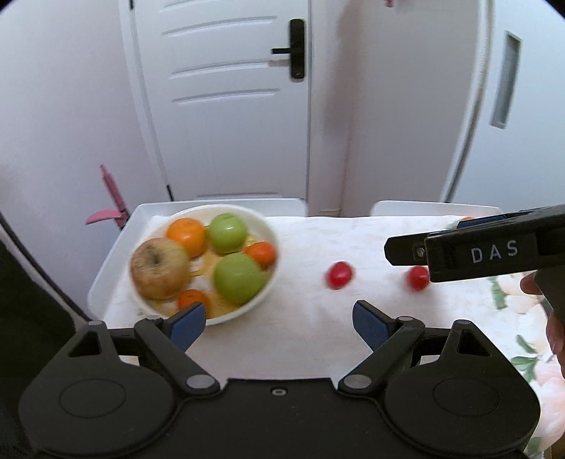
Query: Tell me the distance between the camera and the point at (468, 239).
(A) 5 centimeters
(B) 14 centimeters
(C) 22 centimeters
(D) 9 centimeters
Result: (D) 9 centimeters
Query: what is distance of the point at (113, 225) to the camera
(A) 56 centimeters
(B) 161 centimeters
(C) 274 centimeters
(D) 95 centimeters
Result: (D) 95 centimeters
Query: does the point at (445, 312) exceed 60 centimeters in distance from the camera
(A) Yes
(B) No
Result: (B) No
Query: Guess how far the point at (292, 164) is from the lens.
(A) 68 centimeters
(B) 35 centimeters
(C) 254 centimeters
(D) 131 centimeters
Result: (D) 131 centimeters
